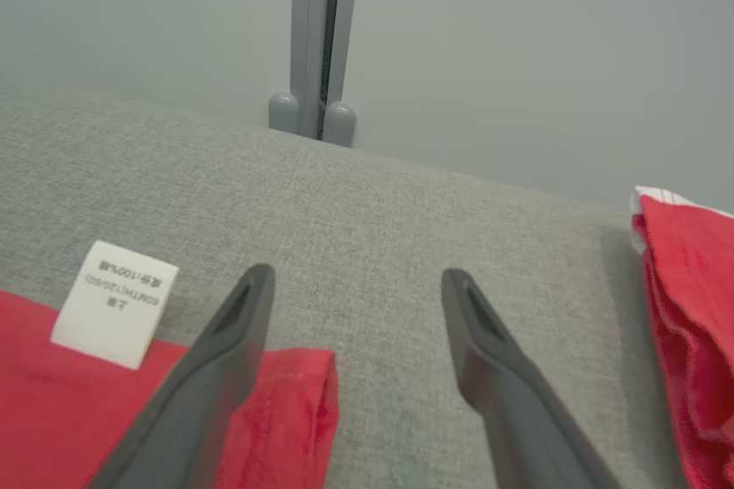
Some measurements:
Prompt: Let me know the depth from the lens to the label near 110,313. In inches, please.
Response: 4.7 in

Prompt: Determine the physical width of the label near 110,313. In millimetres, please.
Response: 25 mm

